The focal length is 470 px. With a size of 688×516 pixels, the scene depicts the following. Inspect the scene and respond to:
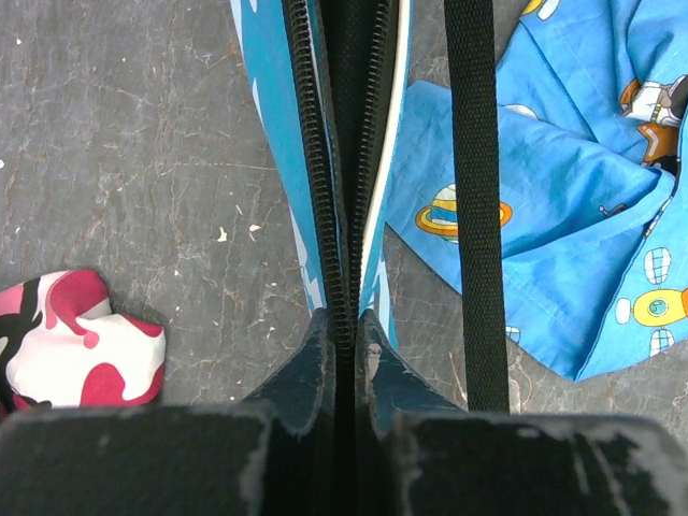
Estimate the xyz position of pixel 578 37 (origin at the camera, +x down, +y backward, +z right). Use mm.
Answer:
(-131, -271, 139)

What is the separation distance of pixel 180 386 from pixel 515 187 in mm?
274

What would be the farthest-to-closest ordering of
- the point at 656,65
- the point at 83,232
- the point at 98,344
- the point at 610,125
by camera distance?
the point at 83,232, the point at 98,344, the point at 610,125, the point at 656,65

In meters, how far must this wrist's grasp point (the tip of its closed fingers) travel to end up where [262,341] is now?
0.198

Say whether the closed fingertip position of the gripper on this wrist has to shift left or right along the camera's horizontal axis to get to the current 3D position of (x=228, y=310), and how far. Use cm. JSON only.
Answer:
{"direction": "left", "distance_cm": 8.5}

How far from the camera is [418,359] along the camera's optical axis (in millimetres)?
309

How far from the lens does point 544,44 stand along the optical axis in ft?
0.909

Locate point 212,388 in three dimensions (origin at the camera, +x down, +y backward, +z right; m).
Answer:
(0.096, -0.343, -0.096)

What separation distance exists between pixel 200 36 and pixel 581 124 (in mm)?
267

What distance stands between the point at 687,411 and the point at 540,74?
22.4 centimetres

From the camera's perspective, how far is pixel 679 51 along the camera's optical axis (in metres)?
0.239

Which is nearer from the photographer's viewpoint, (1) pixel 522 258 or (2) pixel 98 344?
(1) pixel 522 258

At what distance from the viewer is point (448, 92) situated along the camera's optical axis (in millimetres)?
289

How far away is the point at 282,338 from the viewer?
0.330 metres

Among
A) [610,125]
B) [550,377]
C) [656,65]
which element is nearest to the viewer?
[656,65]

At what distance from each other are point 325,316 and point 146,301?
0.880ft

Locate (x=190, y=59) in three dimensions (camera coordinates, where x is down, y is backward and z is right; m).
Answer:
(-0.144, -0.340, -0.111)

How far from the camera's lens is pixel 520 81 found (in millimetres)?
283

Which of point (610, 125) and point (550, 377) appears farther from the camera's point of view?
point (550, 377)

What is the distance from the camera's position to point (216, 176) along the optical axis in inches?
13.29

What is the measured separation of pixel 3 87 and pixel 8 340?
20.1 cm

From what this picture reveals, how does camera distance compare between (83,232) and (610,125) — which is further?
(83,232)

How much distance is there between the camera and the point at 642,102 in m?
0.249

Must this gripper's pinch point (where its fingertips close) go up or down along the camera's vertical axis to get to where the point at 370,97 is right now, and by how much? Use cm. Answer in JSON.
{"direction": "up", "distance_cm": 6.4}

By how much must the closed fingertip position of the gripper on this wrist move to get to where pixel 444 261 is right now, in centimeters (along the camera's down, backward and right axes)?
(-1.7, -14.8, 6.3)

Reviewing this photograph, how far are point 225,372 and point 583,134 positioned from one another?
0.287 m

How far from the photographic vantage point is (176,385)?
34.9 centimetres
